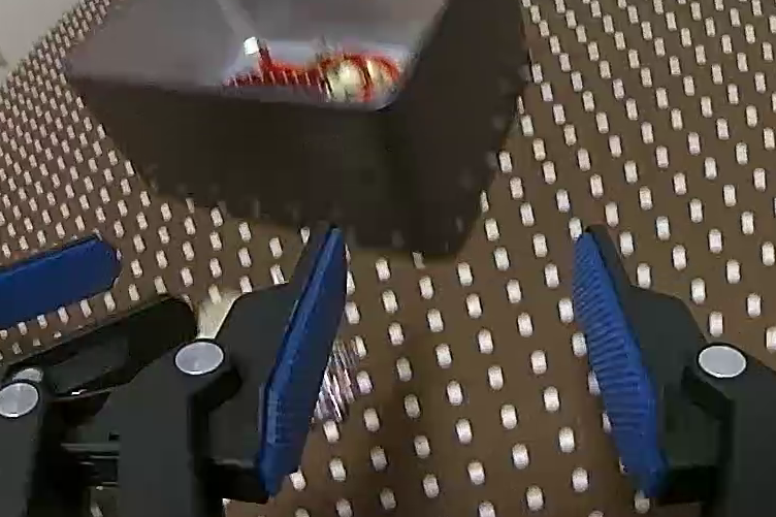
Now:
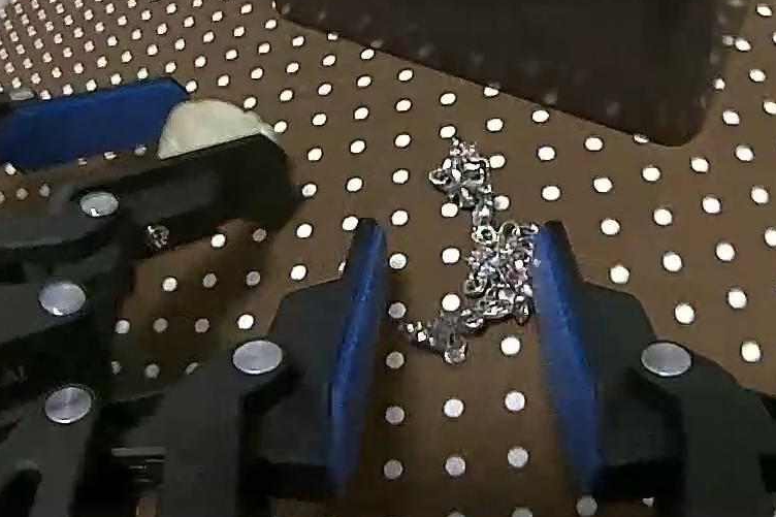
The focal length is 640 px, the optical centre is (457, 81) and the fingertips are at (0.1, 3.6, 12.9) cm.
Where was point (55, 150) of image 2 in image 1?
[3, 318]
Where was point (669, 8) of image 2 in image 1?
[402, 173]
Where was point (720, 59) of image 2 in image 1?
[481, 179]
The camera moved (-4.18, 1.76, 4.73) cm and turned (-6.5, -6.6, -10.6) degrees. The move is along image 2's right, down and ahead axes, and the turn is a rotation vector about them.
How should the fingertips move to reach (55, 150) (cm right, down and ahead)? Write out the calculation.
Match in image 1: (3, 318)
Lens distortion: too large to triangulate
Depth ≈ 14.1 cm
Right of the camera ≈ -10.4 cm
Down from the camera ≈ 1.8 cm
From the fingertips = (right, down, depth) - fingertips = (-10.4, 1.8, 14.1) - (0.1, 3.6, 12.9) = (-10.5, -1.8, 1.2) cm
Between the fingers? no
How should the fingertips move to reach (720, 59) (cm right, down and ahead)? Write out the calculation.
Match in image 1: (481, 179)
Lens distortion: too large to triangulate
Depth ≈ 14.6 cm
Right of the camera ≈ 6.4 cm
Down from the camera ≈ -0.5 cm
From the fingertips = (right, down, depth) - fingertips = (6.4, -0.5, 14.6) - (0.1, 3.6, 12.9) = (6.3, -4.1, 1.7) cm
Between the fingers? no
